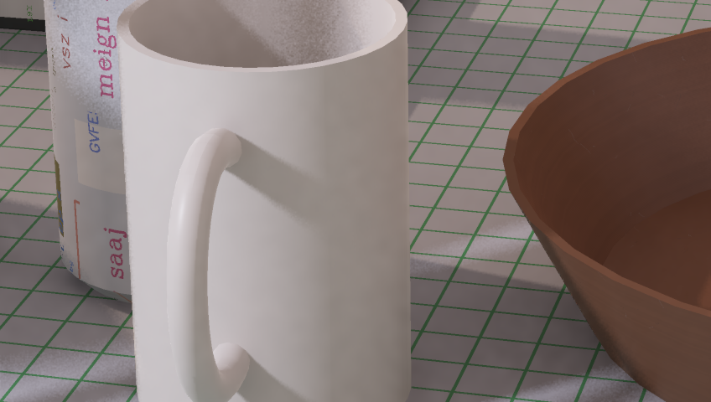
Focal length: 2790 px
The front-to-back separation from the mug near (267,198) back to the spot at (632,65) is 15.9 cm.
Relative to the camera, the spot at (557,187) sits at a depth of 80.2 cm.
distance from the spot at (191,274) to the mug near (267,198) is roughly 3.8 cm
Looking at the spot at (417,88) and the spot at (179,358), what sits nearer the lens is the spot at (179,358).
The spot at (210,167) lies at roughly 66.5 cm from the camera.
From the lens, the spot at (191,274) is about 66.1 cm away.
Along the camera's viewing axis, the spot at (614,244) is 82.0 cm out.
